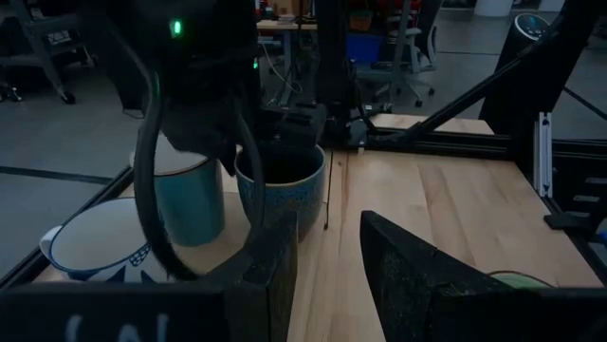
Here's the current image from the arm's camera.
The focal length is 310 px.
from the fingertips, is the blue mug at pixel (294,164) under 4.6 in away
No

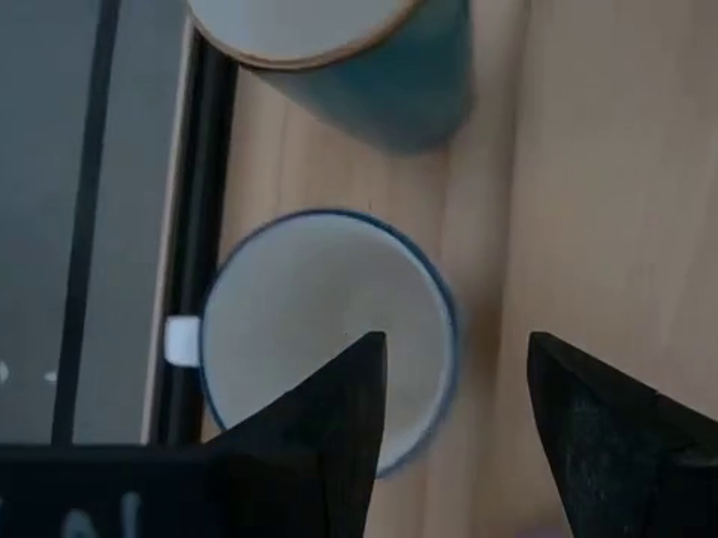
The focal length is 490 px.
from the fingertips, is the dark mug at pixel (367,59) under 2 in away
No

